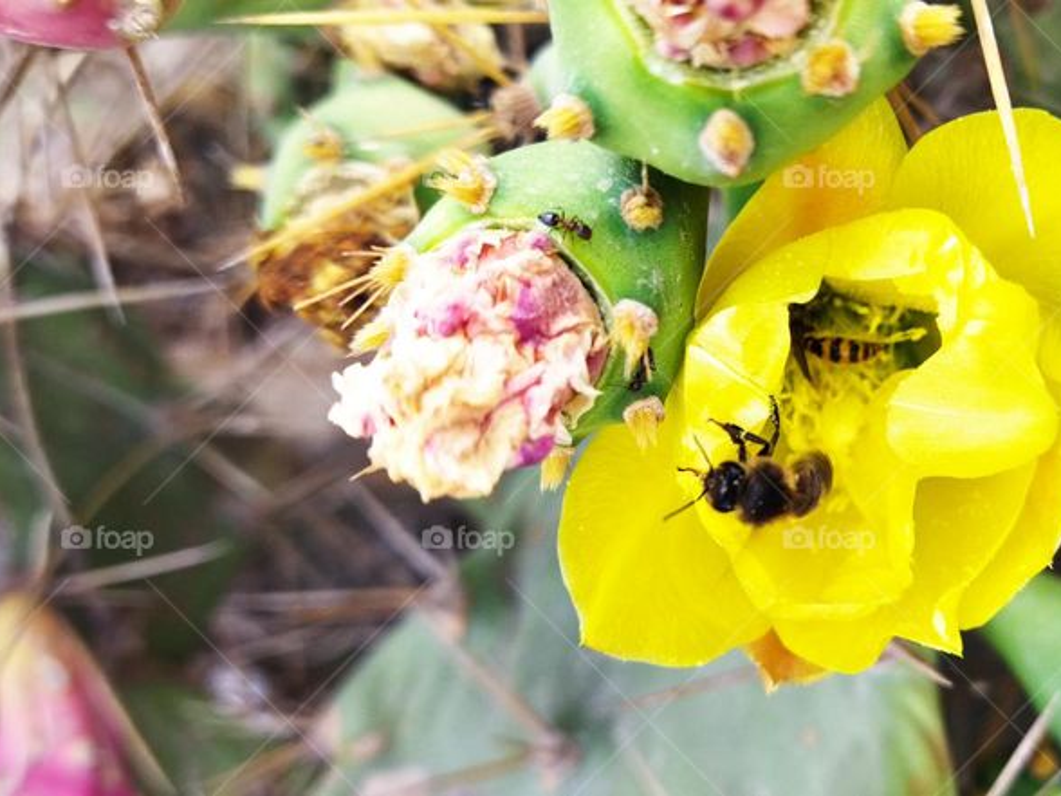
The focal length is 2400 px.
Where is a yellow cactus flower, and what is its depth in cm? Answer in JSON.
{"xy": [879, 396], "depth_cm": 21.1}
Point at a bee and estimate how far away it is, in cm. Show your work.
Location: (762, 479)
Opposite edges: (682, 472), (830, 477)
Size in the image = √((830 - 682)² + (477 - 472)²) = 148 px
Real size ≈ 1.3 cm
Distance = focal length · real size / size in the image = 2400 · 1.3 / 148 = 21.1 cm
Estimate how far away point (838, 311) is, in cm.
21.3
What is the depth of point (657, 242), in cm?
19.1
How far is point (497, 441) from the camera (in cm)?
17.3
